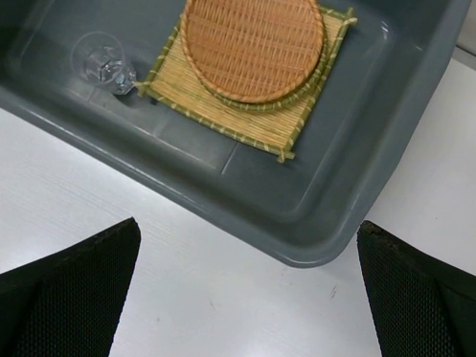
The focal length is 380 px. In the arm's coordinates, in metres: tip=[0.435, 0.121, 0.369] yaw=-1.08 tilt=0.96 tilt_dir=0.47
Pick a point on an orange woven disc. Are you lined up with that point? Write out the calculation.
Orange woven disc: pixel (252, 31)
Where the gripper would land if lowered vertically: (251, 218)
Gap right in the picture ≈ 0.000 m
Gap up in the picture ≈ 0.237 m
Picture right, in the arm's axes = (cos(yaw), sin(yaw)) = (cos(-1.08), sin(-1.08)) = (0.471, -0.882)
Picture up, in the arm's axes = (-sin(yaw), cos(yaw)) = (0.882, 0.471)
Move = gap right × picture right + gap up × picture up = 0.000 × (0.471, -0.882) + 0.237 × (0.882, 0.471) = (0.209, 0.112) m
Target = tip + move = (0.435, 0.121) + (0.209, 0.112) = (0.644, 0.233) m
Distance to move = √(0.209² + 0.112²) = 0.237 m
Lined up (within 0.02 m)? 0.237 ≥ 0.02, so no
